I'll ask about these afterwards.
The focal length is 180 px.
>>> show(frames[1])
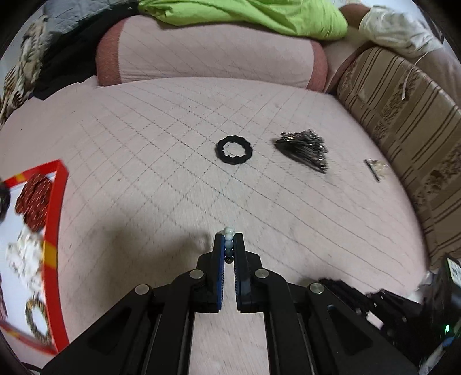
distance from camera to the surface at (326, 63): 0.466 meters
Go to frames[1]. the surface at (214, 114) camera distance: 0.313 meters
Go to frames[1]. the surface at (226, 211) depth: 0.216 meters
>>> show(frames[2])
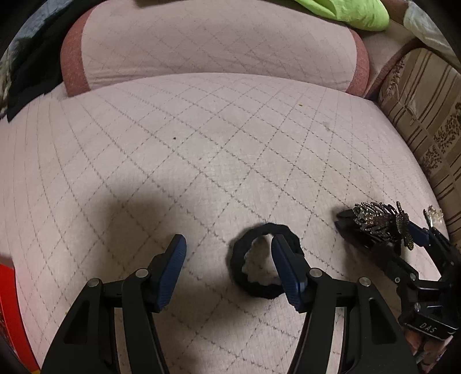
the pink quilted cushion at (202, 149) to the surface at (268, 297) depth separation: 0.054 meters
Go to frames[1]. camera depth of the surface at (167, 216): 0.198 meters
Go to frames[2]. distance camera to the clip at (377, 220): 0.114 meters
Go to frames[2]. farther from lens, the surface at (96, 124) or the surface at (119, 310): The surface at (96, 124)
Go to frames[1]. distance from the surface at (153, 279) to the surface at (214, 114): 0.290 meters
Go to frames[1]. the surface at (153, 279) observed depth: 0.156 meters
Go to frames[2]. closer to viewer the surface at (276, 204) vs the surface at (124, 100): The surface at (276, 204)
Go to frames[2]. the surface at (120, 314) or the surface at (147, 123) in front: The surface at (120, 314)
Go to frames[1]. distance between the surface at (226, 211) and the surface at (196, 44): 0.462 meters
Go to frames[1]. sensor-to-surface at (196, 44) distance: 0.353 meters
